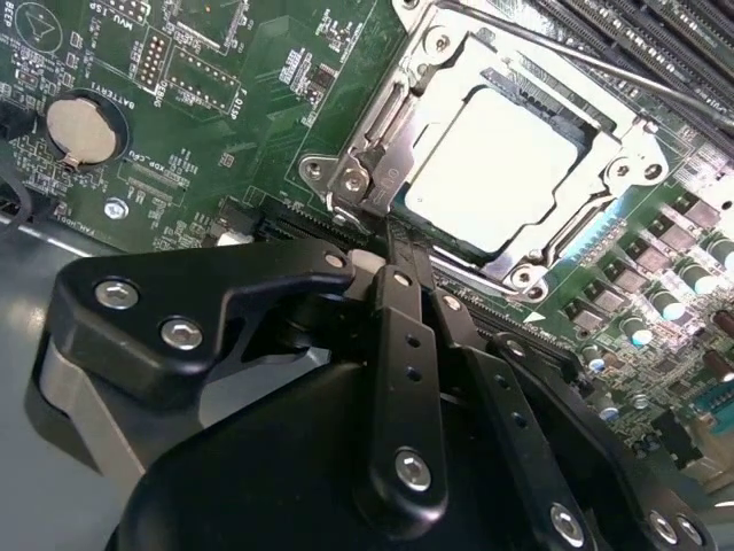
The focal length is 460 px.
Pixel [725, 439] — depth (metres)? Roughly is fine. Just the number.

0.20

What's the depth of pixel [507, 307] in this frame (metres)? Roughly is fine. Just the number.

0.18

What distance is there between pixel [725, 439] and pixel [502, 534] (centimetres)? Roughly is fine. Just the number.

19

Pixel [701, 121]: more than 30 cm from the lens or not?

no

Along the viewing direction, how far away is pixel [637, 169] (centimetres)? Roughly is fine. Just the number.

14

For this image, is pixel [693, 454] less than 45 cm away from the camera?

yes

